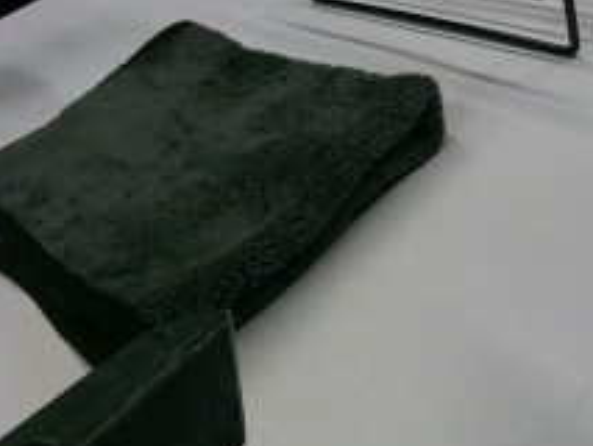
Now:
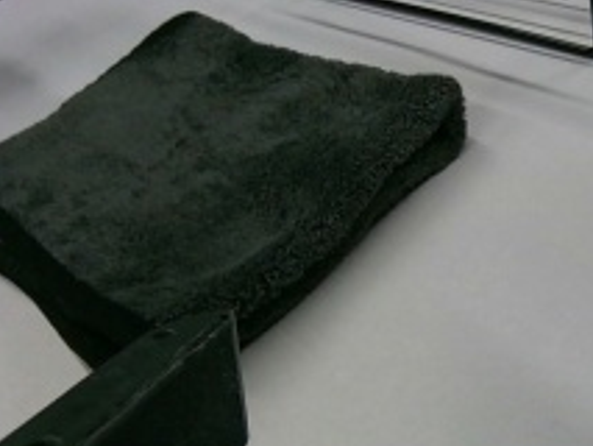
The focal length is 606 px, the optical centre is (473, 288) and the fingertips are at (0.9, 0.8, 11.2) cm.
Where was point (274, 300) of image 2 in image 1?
[255, 289]
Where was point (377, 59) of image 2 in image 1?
[361, 62]
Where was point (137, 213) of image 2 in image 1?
[129, 210]
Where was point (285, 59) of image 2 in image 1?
[274, 64]
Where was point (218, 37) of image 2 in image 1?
[211, 45]
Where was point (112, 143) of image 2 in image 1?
[108, 146]
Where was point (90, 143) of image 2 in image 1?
[87, 146]
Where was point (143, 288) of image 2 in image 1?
[131, 279]
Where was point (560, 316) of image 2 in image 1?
[531, 301]
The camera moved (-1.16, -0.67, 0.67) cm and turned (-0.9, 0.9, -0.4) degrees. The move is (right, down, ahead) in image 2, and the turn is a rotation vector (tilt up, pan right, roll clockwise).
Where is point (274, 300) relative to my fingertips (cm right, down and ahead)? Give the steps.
Match in image 1: (255, 289)
Lens distortion: small
Without the rotation = (255, 289) rotated by (0.9, -0.9, 0.4) degrees = (244, 278)
Parallax in x = 244 - 274 = -30 px
Pixels from centre = 244 - 473 = -229 px
Depth = (focal length * move right - pixels from centre * move ahead) / parallax = (606 * (-1.16) - (-229) * 0.67) / (-30) = (-702.96 - (-153.43)) / (-30) = -549.53 / (-30) = 18.3 cm
Right of the camera = (x - centre x) * depth / focal length = (274 - 473) * 18.3 / 606 = -6.0 cm
Down from the camera = (y - centre y) * depth / focal length = (300 - 288) * 18.3 / 606 = 0.4 cm
Offset = (right, down, depth) - fingertips = (-6.0, 0.4, 18.3) - (0.9, 0.8, 11.2) = (-6.9, -0.4, 7.1) cm
Between the fingers? no
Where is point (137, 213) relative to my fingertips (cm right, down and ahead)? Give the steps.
Match in image 1: (129, 210)
Lens distortion: small
Without the rotation = (129, 210) rotated by (0.9, -0.9, 0.4) degrees = (116, 197)
Parallax in x = 116 - 137 = -21 px
Pixels from centre = 116 - 473 = -357 px
Depth = (focal length * move right - pixels from centre * move ahead) / parallax = (606 * (-1.16) - (-357) * 0.67) / (-21) = (-702.96 - (-239.19)) / (-21) = -463.77 / (-21) = 22.1 cm
Right of the camera ~ -12.4 cm
Down from the camera ~ -2.8 cm
Offset = (right, down, depth) - fingertips = (-12.4, -2.8, 22.1) - (0.9, 0.8, 11.2) = (-13.3, -3.6, 10.9) cm
Between the fingers? no
